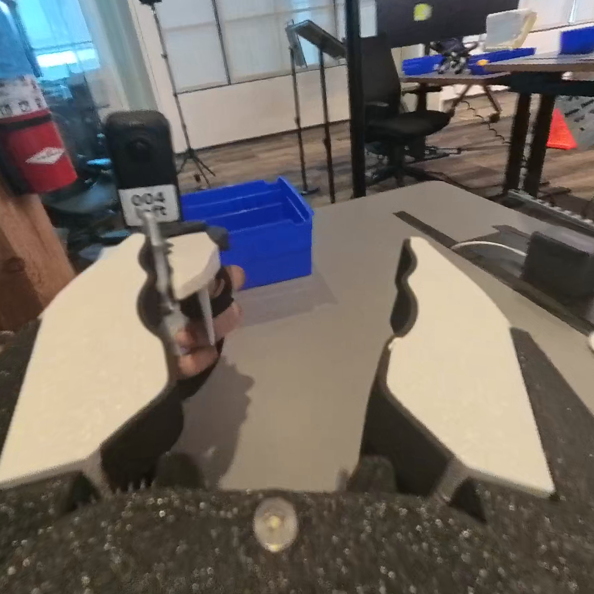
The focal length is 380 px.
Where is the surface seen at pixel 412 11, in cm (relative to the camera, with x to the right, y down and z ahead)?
(115.4, -288.1, 360.4)

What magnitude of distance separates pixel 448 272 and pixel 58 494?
0.325 feet

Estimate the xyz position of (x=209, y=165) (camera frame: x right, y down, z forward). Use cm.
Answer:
(-102.6, -152.7, 417.2)

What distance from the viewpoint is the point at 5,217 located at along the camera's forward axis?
25.54 inches

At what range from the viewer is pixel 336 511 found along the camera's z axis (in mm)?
54

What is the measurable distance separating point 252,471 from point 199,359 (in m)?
0.131

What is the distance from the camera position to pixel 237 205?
68.6 centimetres

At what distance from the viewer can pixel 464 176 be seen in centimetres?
294.2

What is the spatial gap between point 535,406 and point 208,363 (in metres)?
0.222

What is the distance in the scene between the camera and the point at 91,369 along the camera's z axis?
0.074 metres

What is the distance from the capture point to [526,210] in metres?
2.242

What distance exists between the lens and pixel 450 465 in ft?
0.213

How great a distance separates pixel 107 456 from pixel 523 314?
492 mm

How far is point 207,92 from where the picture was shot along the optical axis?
4.545 meters

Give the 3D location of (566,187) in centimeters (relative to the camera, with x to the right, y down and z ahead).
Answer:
(177.0, -74.1, 253.5)

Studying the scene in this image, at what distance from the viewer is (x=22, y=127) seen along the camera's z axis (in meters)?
0.608
